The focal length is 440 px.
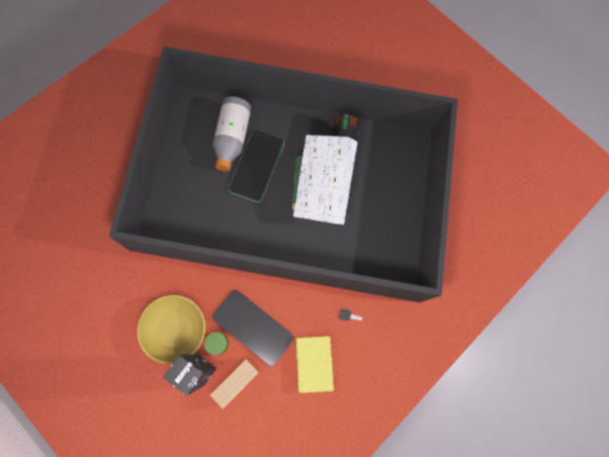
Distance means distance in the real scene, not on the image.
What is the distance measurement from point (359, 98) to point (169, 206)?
45.7 cm

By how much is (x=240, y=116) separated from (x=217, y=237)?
0.842 feet

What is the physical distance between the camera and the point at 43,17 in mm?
1782

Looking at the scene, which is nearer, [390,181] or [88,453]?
[88,453]

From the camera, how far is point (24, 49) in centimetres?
173.7

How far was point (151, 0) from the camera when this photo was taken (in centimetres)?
184.3

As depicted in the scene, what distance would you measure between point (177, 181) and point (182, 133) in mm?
113

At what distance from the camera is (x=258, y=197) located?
0.93 m

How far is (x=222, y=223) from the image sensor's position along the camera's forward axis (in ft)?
3.00

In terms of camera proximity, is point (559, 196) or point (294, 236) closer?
point (294, 236)

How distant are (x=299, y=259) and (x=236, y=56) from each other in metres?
0.50

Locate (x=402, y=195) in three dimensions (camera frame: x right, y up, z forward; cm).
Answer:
(21.0, 7.2, 96.1)

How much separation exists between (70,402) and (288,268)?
0.48m

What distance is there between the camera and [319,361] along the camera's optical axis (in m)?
0.83

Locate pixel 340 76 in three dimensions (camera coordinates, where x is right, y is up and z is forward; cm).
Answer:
(8.2, 35.4, 103.1)

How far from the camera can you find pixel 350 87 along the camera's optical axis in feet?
2.95

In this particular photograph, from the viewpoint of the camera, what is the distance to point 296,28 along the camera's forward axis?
3.468 ft

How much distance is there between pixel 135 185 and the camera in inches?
32.55

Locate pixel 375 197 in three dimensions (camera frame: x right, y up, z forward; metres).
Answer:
(0.151, 0.068, 0.955)

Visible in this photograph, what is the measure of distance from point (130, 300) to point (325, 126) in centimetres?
55.5
